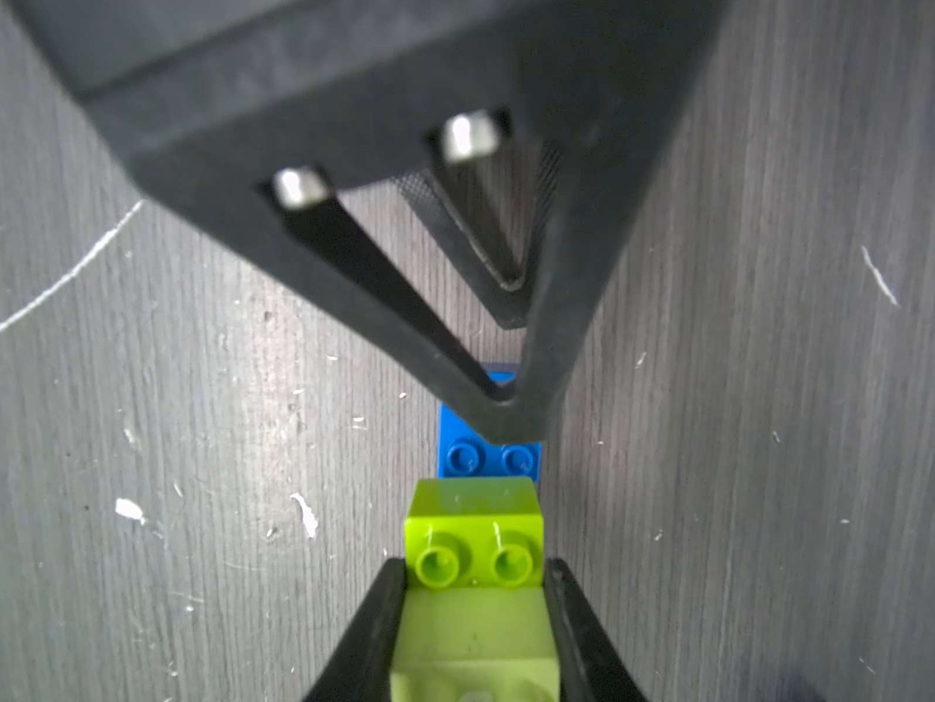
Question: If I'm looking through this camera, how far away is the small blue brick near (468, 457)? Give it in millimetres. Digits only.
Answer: 117

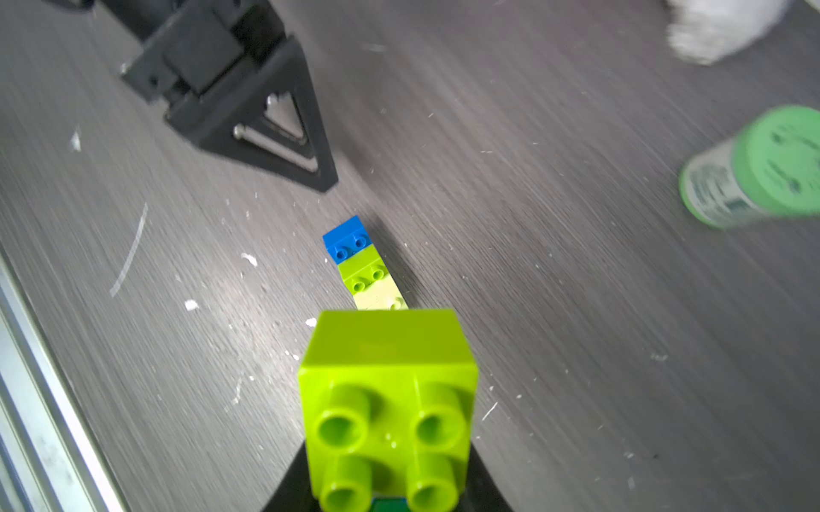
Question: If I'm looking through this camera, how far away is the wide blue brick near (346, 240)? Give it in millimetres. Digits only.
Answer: 212

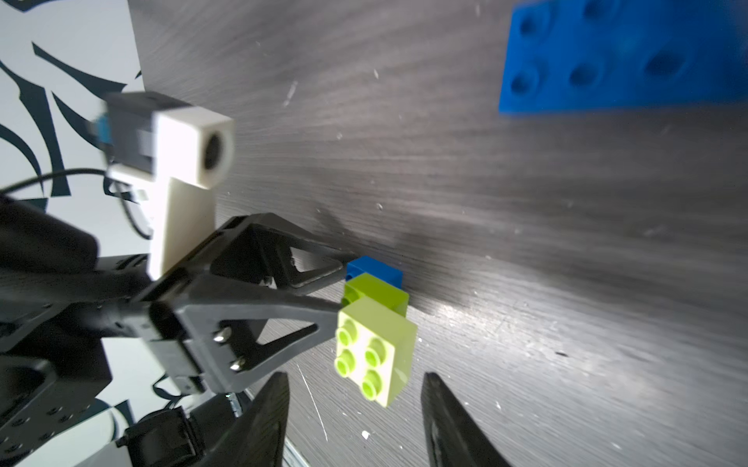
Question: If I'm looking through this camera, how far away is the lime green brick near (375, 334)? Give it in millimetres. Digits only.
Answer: 115

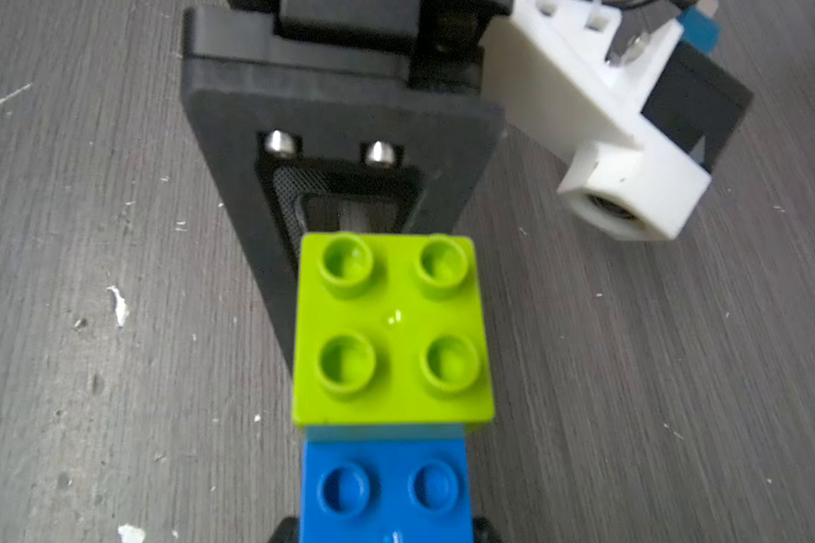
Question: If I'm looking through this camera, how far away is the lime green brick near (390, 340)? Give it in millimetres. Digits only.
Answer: 75

